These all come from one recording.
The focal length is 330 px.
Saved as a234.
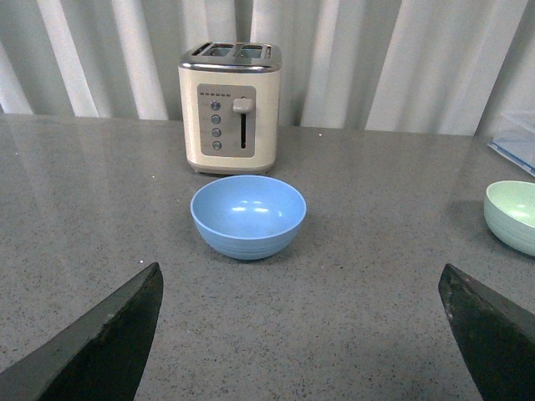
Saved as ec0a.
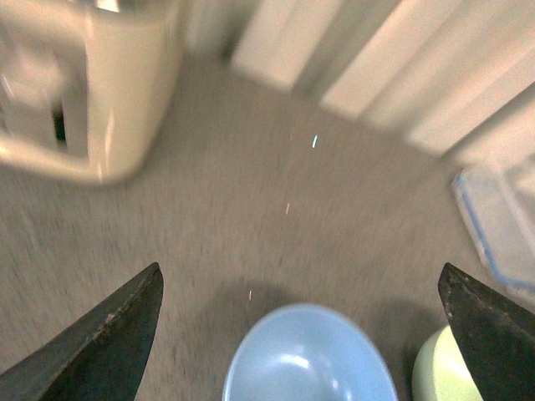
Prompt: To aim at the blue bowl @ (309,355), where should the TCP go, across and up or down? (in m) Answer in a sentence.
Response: Lining up the fingers on the blue bowl @ (309,355) means moving them 0.026 m right and 0.173 m down.

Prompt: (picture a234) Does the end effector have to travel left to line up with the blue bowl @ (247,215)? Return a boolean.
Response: True

